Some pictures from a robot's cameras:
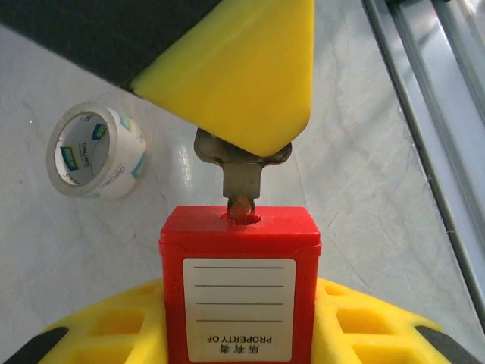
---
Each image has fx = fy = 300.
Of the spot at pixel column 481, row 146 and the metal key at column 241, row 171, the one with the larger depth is the spot at pixel column 481, row 146.
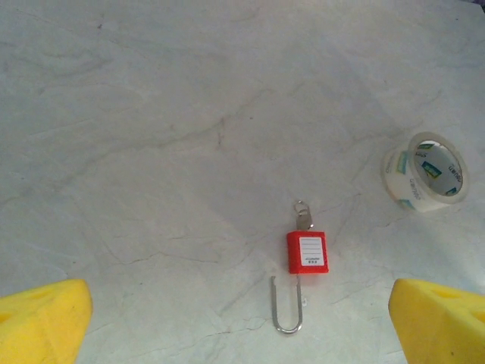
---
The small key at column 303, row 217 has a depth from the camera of 0.354 m.
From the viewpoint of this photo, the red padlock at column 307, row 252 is 0.318 m away.
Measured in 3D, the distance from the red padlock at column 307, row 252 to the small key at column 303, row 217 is 0.049 m.
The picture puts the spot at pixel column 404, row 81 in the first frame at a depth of 0.241 m.
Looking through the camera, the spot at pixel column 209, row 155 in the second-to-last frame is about 0.073 m away.
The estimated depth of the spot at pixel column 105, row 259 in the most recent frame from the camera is 0.279 m.
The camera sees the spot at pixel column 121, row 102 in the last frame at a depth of 0.336 m.
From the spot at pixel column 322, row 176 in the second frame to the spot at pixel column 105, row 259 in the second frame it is 0.268 m.
